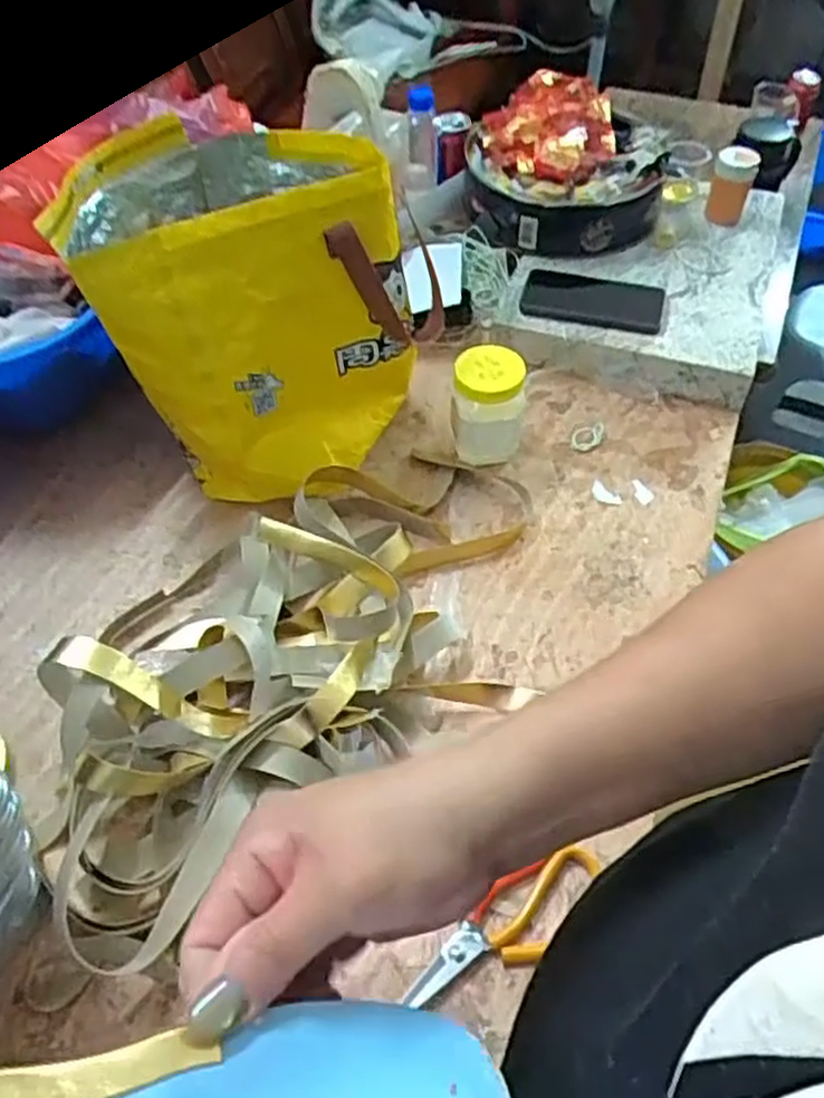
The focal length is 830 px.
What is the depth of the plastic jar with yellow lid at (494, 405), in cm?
86.3
